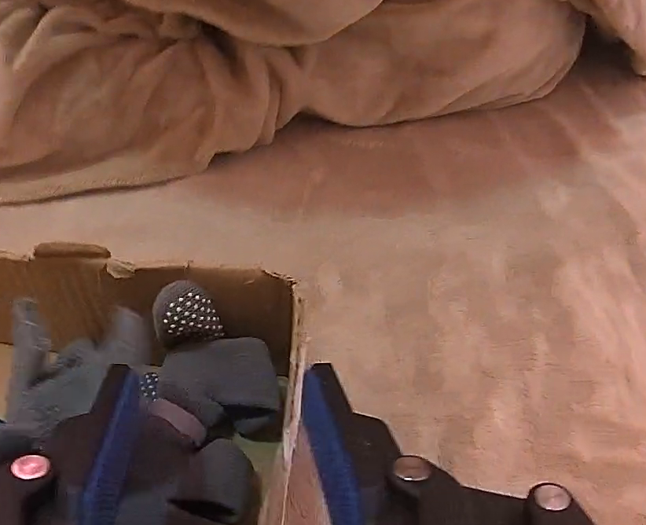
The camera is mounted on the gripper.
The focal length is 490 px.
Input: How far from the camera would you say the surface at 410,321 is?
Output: 239 mm
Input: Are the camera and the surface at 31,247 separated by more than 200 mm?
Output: yes
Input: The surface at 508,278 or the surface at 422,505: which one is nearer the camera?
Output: the surface at 422,505
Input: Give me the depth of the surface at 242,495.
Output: 144 mm
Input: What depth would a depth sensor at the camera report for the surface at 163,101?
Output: 311 mm
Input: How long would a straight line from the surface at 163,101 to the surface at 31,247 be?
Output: 137 mm
